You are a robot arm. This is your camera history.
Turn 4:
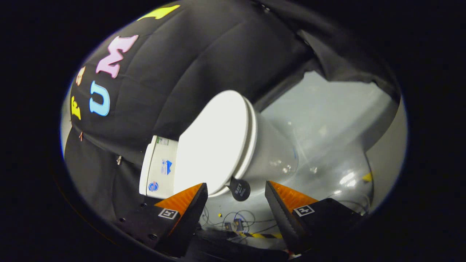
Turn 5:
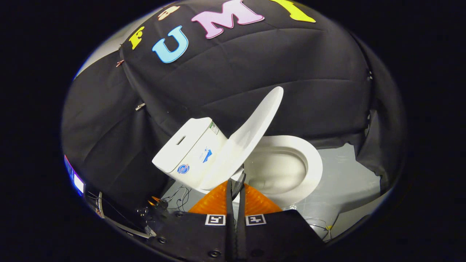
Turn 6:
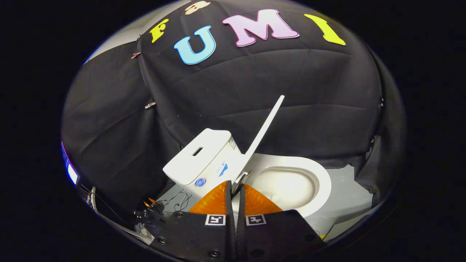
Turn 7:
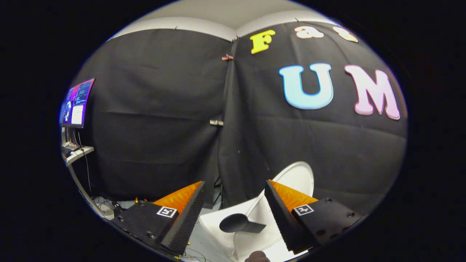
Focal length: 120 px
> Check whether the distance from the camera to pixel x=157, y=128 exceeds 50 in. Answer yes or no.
No
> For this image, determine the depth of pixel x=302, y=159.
23.6 in
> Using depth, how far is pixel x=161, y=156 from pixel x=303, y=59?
49.5 in
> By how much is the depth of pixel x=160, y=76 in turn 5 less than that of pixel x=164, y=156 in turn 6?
16.0 in
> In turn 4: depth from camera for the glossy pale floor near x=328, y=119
16.4 in
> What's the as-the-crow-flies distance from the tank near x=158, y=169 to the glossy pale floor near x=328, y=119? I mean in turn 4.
32.0 in
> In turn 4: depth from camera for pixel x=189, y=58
17.5 in
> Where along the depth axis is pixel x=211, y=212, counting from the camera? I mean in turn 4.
31.9 in
